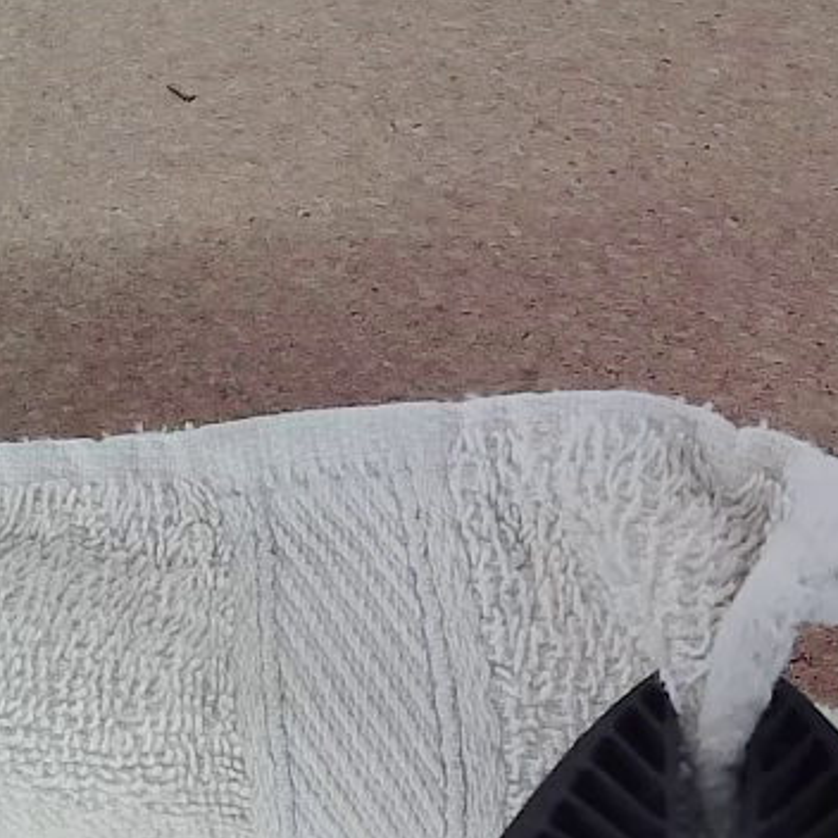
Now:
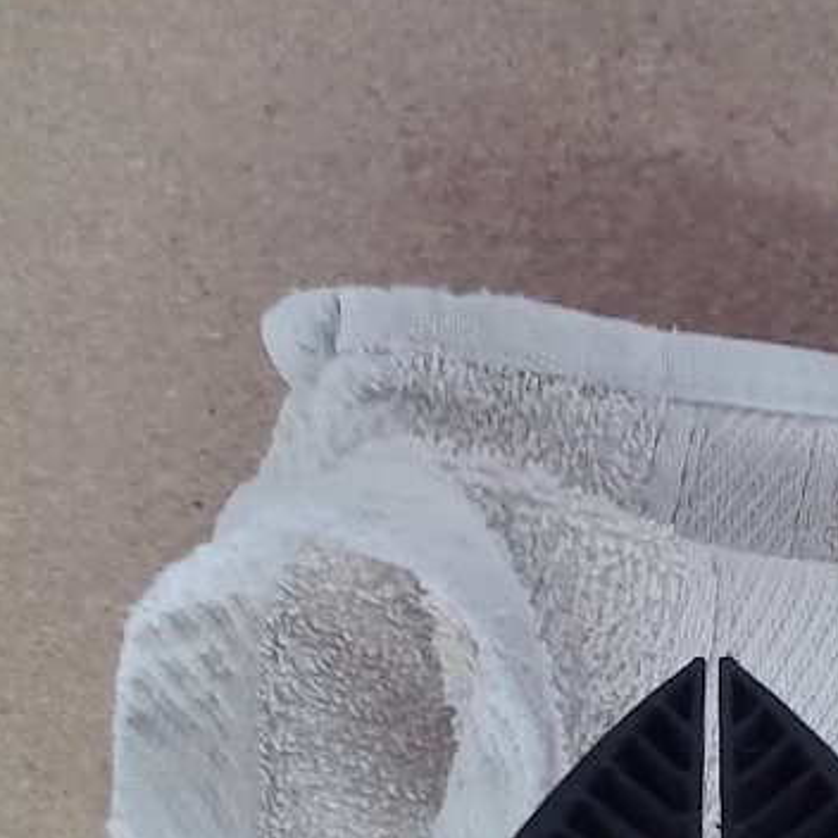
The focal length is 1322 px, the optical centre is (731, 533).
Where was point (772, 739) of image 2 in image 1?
moved
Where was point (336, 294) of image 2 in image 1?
out of view
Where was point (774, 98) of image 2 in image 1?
[84, 73]
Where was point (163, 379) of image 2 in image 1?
out of view
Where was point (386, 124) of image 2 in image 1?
out of view
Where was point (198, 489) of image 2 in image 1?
out of view
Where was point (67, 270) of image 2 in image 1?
out of view
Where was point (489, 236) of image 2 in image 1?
out of view
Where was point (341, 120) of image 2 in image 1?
out of view
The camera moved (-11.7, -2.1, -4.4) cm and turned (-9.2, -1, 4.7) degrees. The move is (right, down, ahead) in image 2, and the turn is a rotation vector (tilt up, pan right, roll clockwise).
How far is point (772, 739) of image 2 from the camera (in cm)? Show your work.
Match in image 1: it moved, so can't triangulate
Depth by eye ≈ 13.6 cm
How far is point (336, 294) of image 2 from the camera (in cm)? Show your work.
Match in image 1: out of view, so can't triangulate
Depth by eye ≈ 19.0 cm
